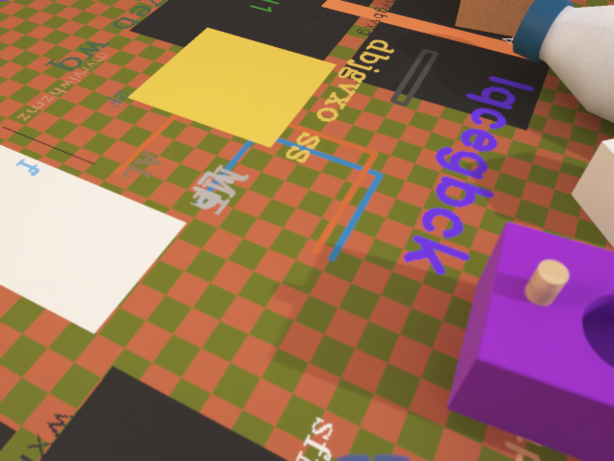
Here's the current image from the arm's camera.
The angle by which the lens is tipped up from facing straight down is 38°.
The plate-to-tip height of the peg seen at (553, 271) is 0.01 metres.
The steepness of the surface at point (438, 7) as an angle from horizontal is 0°.
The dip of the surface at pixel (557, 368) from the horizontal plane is 0°.
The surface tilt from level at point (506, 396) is 90°.
